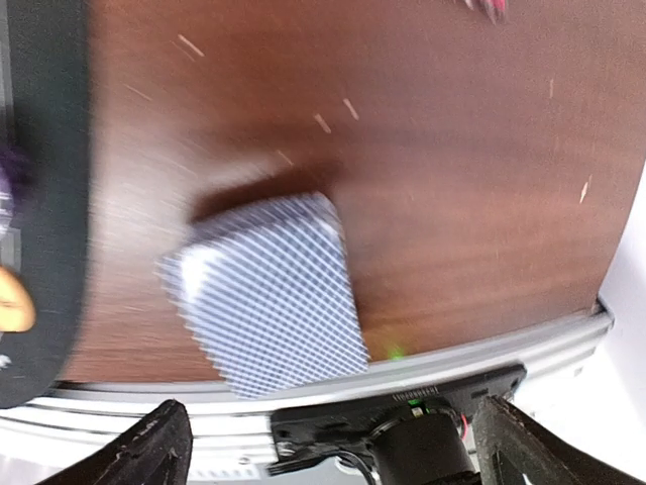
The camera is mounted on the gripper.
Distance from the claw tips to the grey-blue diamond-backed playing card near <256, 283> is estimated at 54 millimeters.
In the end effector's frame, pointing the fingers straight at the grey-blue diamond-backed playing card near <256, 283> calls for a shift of 26 millimeters left and 26 millimeters up.
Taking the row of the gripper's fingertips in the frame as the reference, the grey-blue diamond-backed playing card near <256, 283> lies above it.
